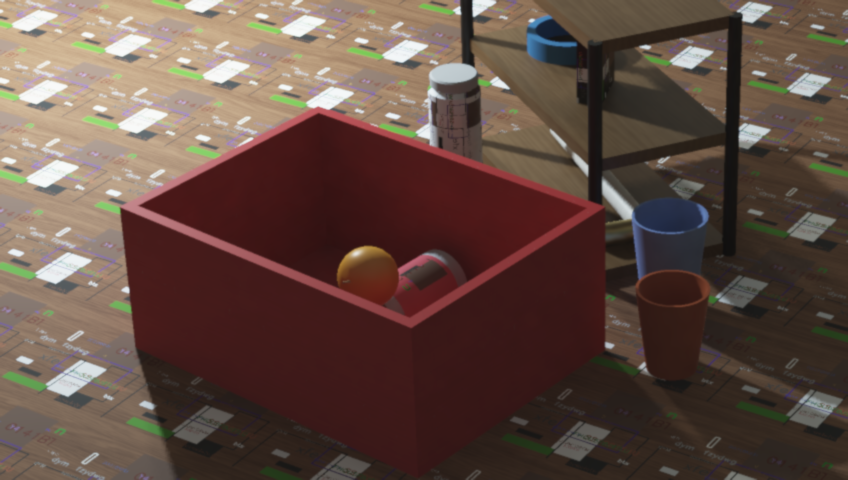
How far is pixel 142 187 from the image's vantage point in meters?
2.852

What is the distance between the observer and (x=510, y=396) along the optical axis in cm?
237.4

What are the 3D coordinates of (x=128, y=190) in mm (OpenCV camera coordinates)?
(-355, -60, 2847)

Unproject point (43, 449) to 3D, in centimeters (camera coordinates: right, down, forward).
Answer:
(-37.9, 20.9, 236.1)

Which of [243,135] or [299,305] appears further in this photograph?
[243,135]

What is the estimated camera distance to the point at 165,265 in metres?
2.431

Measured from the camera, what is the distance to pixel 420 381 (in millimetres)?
2247

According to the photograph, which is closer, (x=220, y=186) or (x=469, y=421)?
(x=469, y=421)

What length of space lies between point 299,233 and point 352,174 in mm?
95

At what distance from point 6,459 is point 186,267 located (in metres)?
0.263

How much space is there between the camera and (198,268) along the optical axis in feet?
7.859

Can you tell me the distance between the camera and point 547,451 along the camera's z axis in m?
2.324

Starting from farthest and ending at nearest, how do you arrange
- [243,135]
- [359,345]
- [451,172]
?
[243,135] → [451,172] → [359,345]

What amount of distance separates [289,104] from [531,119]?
12.41 inches

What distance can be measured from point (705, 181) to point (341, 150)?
0.466m

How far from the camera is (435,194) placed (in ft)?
8.361

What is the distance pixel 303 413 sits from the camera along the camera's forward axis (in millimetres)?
2374
